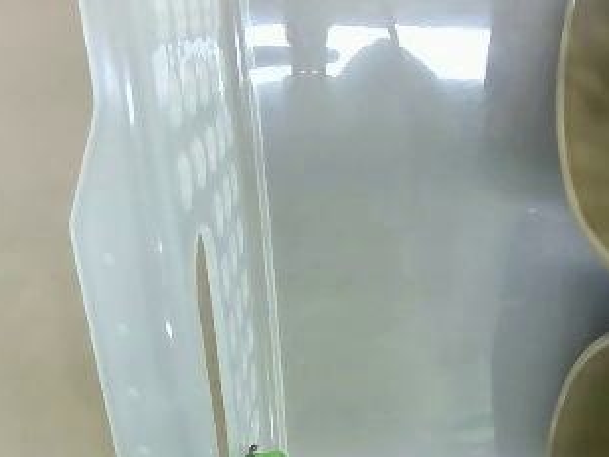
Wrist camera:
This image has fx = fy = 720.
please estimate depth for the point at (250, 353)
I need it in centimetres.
approx. 16.6 centimetres
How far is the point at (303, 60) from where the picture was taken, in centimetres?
approx. 15.8 centimetres
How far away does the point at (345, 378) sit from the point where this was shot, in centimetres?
approx. 19.0 centimetres
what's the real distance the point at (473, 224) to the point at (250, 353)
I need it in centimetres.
approx. 6.5 centimetres
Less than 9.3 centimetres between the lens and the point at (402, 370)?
no
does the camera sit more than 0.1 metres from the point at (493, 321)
yes
